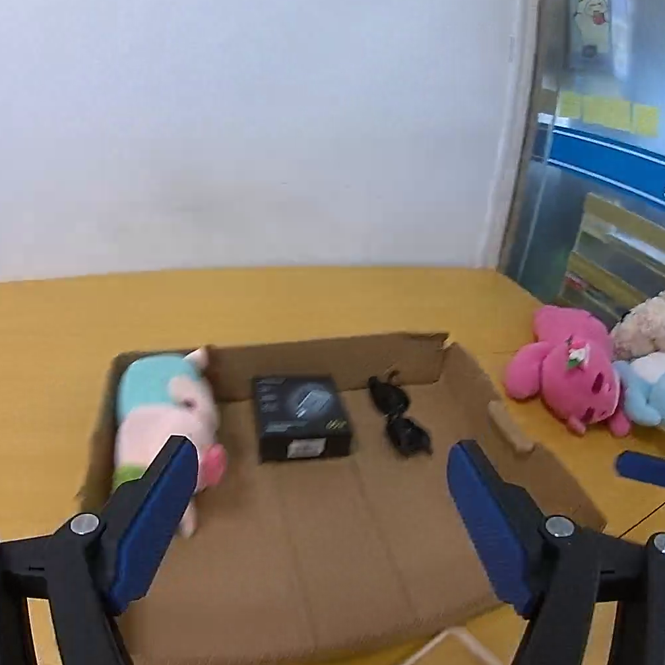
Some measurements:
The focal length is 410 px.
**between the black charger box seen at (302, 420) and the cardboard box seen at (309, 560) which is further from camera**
The black charger box

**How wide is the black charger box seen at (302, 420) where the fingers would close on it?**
3.9 inches

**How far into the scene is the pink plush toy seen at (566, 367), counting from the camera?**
19.7 inches

